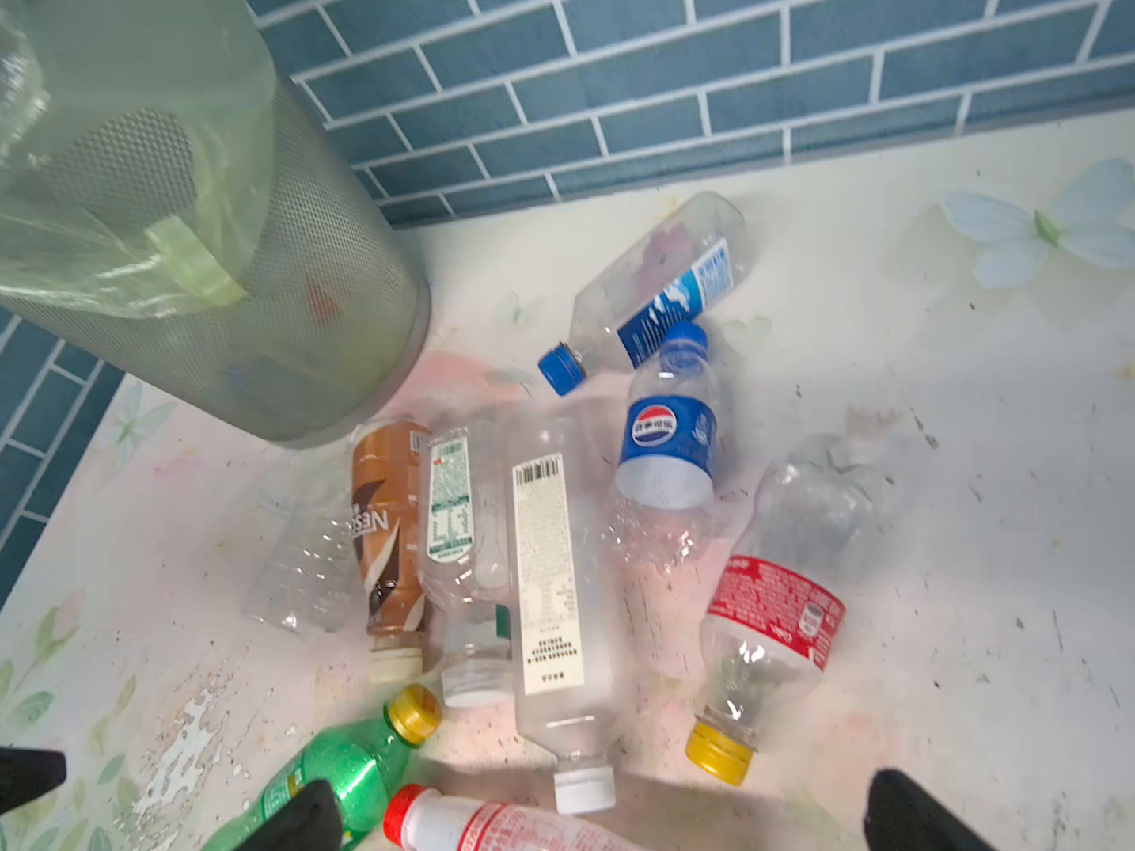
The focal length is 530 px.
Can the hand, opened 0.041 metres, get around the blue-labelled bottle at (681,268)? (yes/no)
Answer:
No.
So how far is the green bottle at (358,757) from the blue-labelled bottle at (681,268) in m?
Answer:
0.341 metres.
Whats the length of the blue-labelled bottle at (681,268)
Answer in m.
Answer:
0.164 metres.
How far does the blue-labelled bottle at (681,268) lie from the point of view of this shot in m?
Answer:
0.353 metres.
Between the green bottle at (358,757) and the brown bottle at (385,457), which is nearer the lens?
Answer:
The green bottle.
